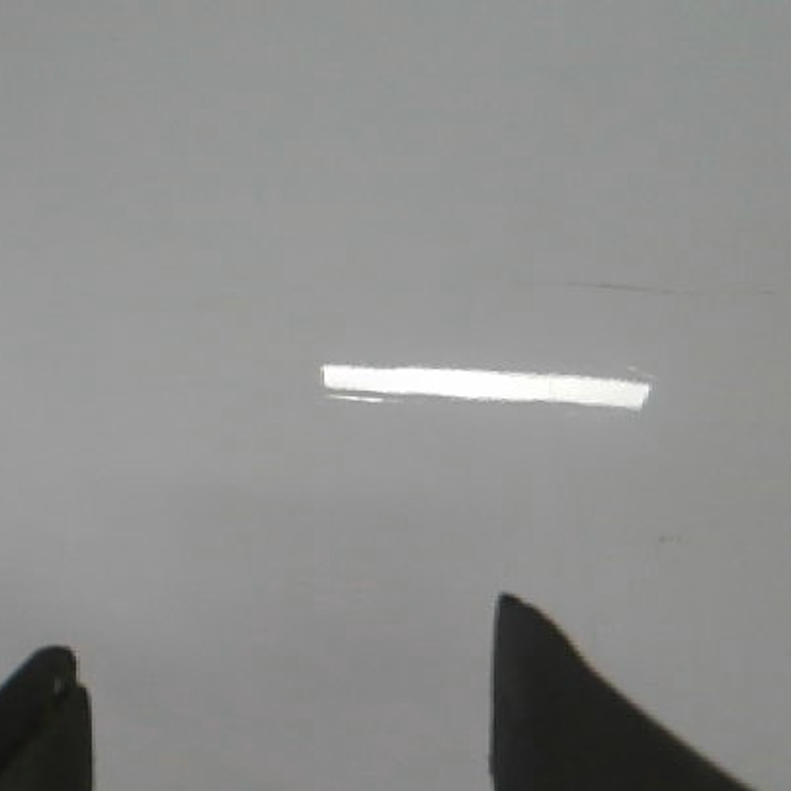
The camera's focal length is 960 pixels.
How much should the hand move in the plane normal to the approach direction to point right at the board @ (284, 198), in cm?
To center the board @ (284, 198) on the tool axis, the gripper moves 0.2 cm left and 2.8 cm up.
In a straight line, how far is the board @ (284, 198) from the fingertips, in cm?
From the fingertips, the distance to the board @ (284, 198) comes to 30.9 cm.
